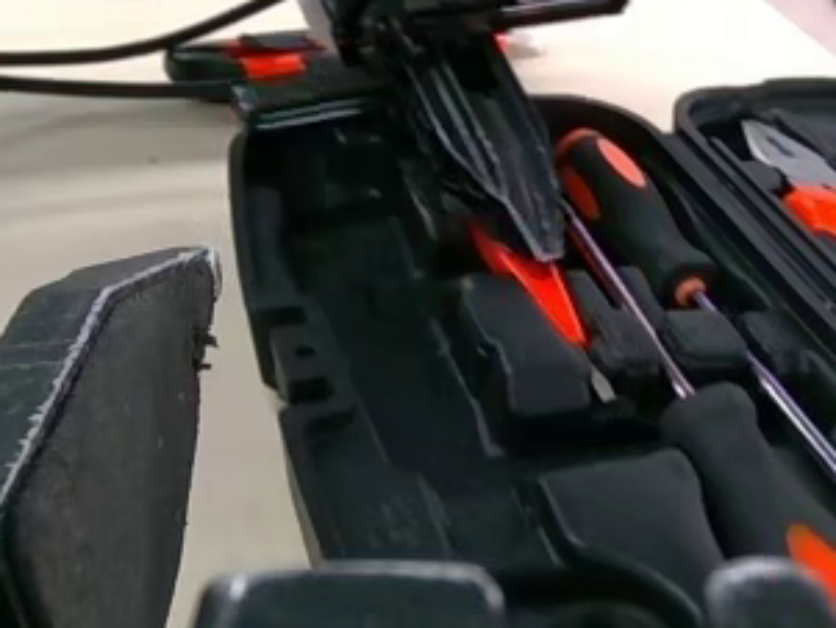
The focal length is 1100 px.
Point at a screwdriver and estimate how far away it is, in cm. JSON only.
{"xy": [765, 515], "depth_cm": 22.9}
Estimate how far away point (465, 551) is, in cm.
22.1
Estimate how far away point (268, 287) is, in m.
0.27
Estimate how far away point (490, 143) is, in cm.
30.4
